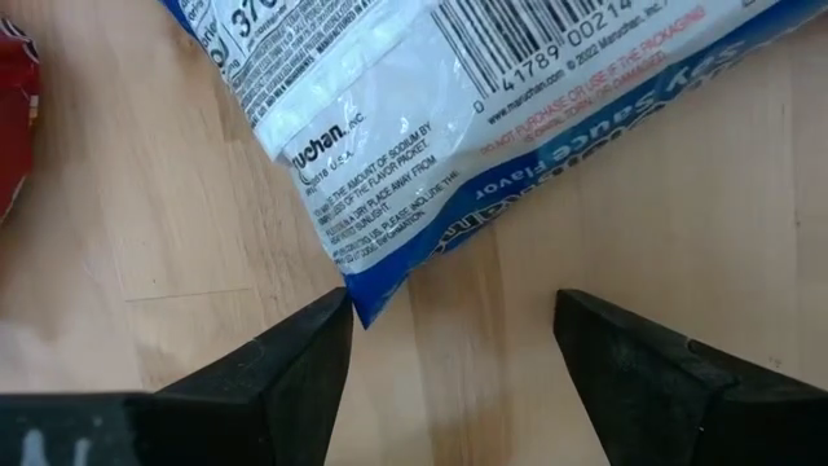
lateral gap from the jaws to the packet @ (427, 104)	Left by 0.3 inches.
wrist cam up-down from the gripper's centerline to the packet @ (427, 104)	Up by 2.1 inches.
